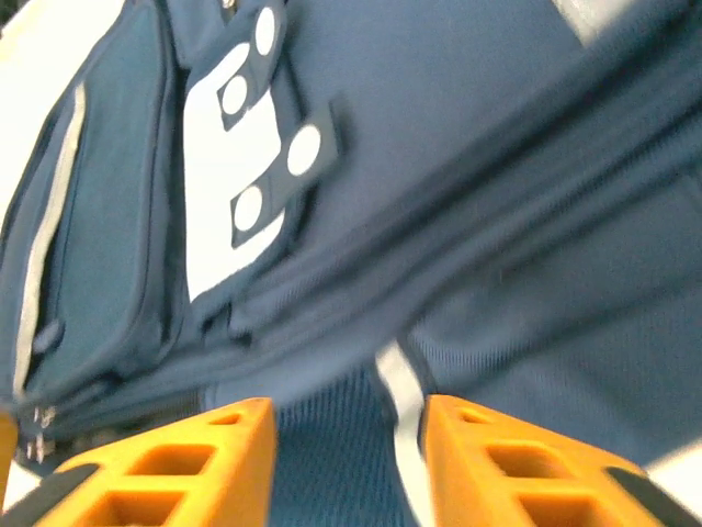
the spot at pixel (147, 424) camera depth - 196 mm.
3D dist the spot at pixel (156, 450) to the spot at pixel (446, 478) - 50 mm.
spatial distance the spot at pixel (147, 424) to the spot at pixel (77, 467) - 149 mm.
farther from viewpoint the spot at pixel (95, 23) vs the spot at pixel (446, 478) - The spot at pixel (95, 23).
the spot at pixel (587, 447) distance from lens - 69 mm.
